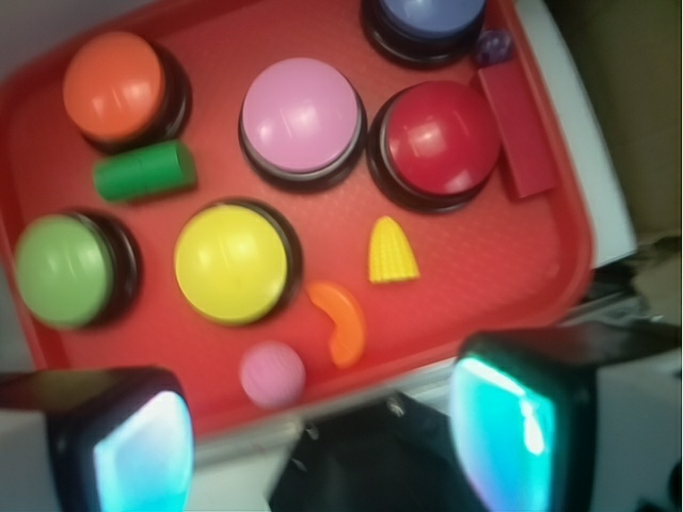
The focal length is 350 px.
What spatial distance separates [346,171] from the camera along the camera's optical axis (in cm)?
23.7

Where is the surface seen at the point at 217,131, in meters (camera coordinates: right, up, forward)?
(-0.077, 0.092, 0.249)

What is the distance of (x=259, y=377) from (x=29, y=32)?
1.095ft

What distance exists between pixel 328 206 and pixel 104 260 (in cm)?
15.4

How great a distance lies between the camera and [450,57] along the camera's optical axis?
238mm

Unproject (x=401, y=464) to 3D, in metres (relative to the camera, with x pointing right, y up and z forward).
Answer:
(0.049, -0.129, 0.218)

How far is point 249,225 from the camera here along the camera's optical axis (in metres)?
0.220

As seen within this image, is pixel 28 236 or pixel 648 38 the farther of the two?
pixel 28 236

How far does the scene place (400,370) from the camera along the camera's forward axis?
240mm

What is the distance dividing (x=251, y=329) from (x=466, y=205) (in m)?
0.175

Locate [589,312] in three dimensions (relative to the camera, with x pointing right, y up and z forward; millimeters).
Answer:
(191, -37, 241)

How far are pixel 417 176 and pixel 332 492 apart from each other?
0.206 m

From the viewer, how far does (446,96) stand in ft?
0.700

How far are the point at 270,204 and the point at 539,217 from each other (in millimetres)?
191

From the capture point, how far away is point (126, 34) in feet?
0.728

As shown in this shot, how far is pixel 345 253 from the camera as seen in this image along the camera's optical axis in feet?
0.808

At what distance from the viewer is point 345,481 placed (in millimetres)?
219

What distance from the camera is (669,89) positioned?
0.184 meters

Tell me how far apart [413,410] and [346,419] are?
4.6 cm
